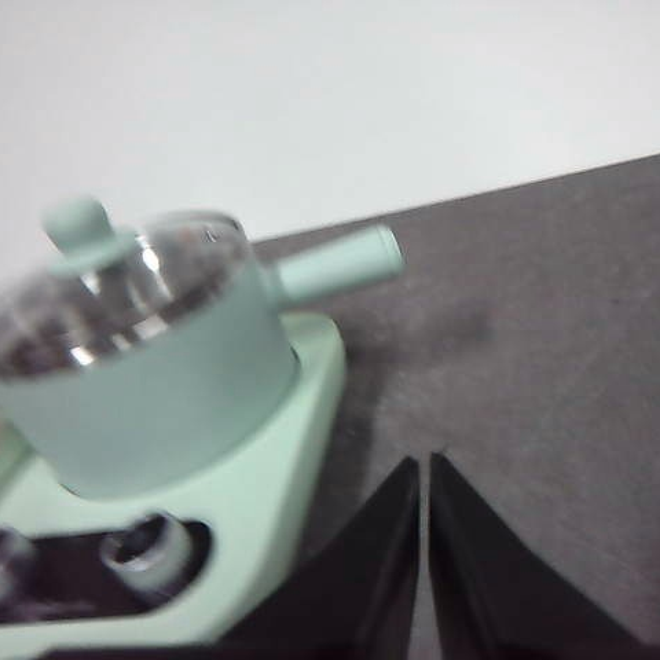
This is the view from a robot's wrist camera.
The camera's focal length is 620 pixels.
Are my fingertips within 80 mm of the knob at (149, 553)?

no

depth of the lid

322 mm

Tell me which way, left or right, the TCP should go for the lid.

left

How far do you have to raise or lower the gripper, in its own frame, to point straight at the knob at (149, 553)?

114 mm down

